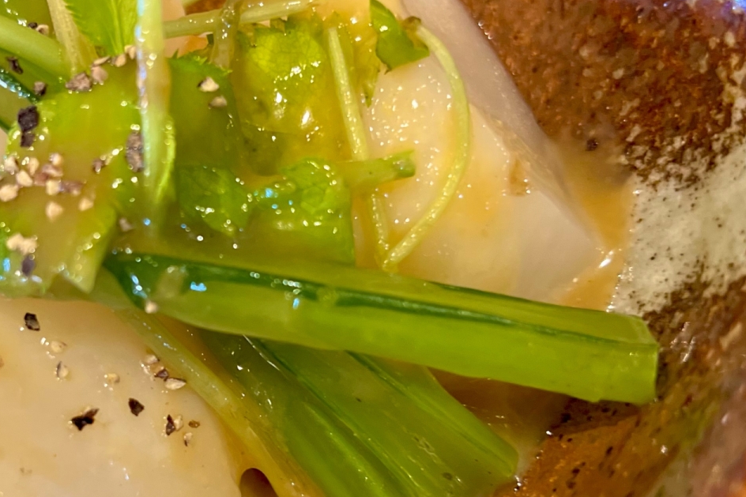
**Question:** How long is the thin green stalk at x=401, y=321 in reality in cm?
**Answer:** 5.3 centimeters

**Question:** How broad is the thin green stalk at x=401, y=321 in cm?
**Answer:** 0.8 centimeters

